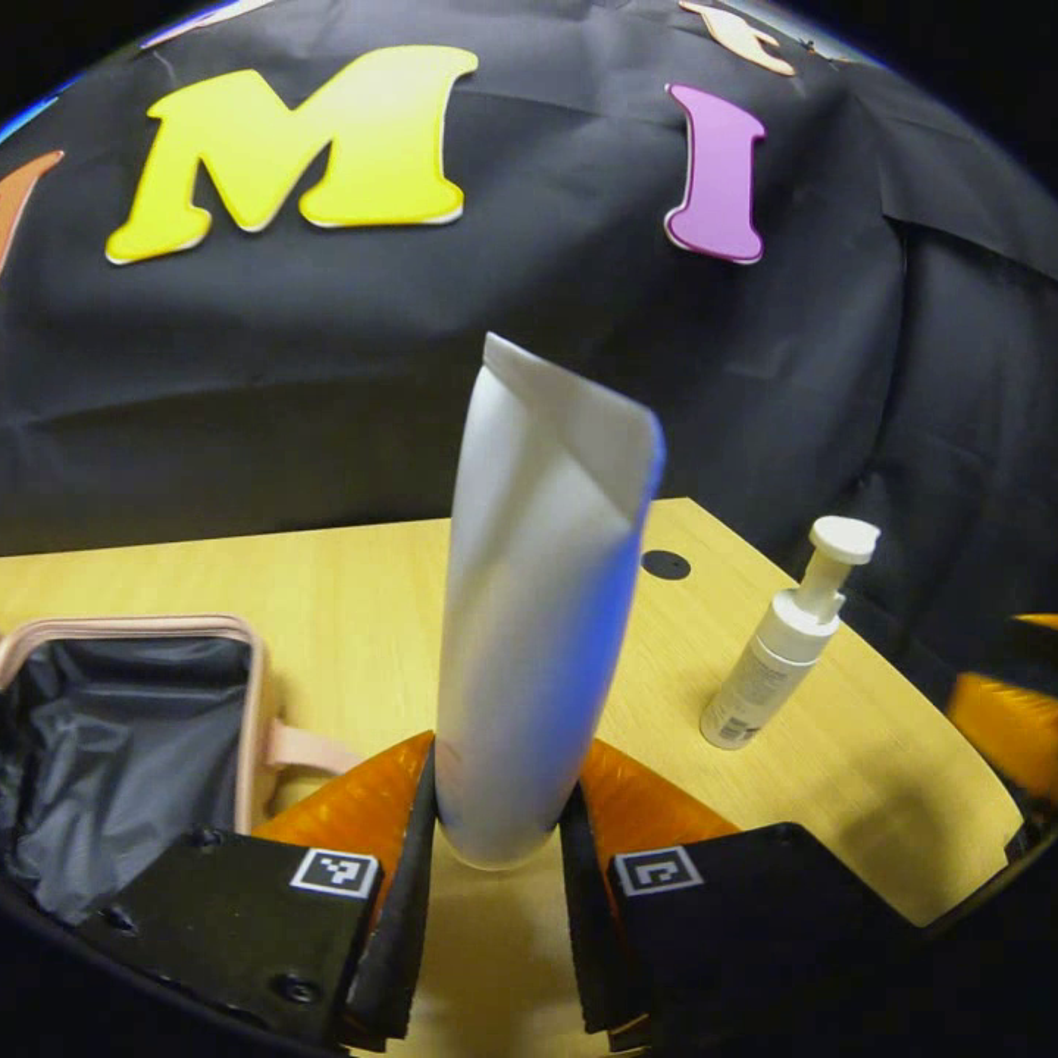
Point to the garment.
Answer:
This photo doesn't show any garment.
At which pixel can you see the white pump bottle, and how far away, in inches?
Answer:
<782, 645>, 8.1 inches
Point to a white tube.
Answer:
<532, 603>
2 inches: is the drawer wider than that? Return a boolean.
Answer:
The camera can't see the drawer from here.
